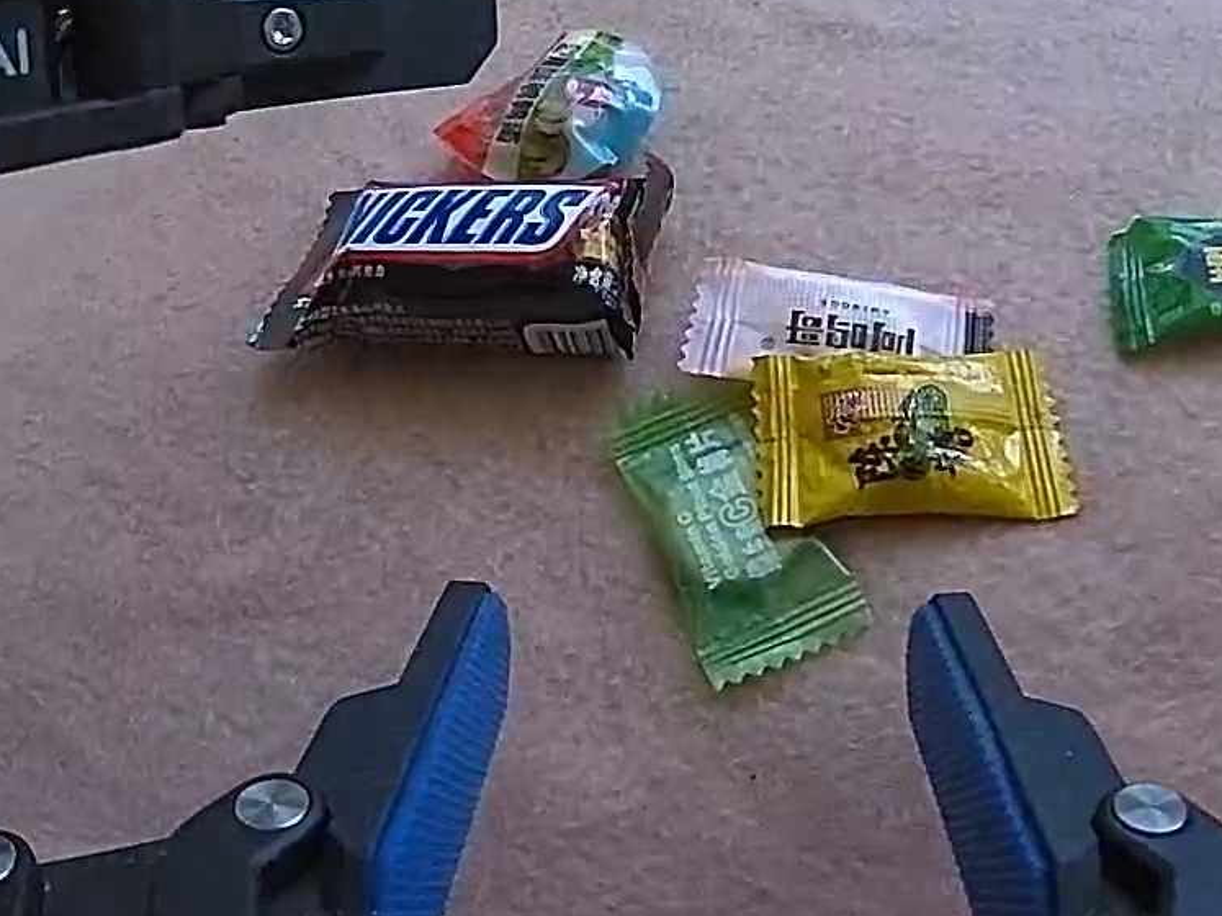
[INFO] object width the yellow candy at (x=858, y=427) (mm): 23
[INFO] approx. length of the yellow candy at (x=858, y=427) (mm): 46
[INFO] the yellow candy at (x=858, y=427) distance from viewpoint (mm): 143
